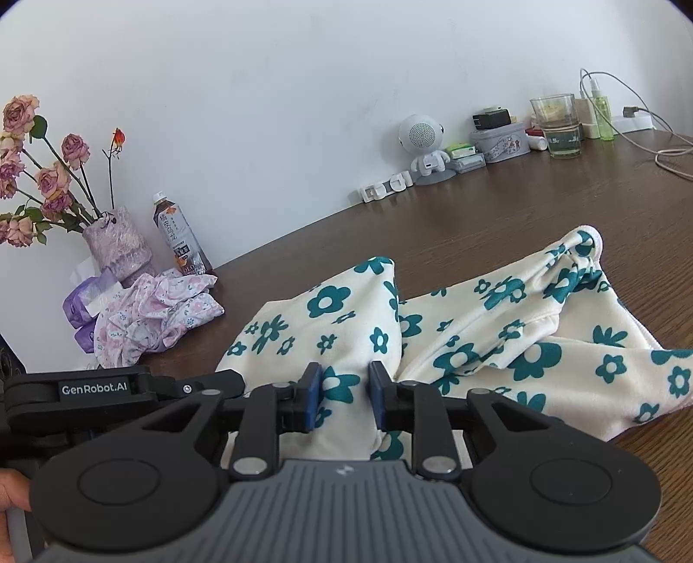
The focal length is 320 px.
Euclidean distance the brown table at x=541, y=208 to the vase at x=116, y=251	29.8 inches
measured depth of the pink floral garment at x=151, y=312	15.6 inches
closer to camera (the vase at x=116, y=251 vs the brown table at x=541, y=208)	the brown table
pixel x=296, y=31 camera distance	19.1 inches
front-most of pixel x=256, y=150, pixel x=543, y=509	pixel x=543, y=509
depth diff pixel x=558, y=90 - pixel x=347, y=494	18.5 inches
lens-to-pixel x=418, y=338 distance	7.5 inches
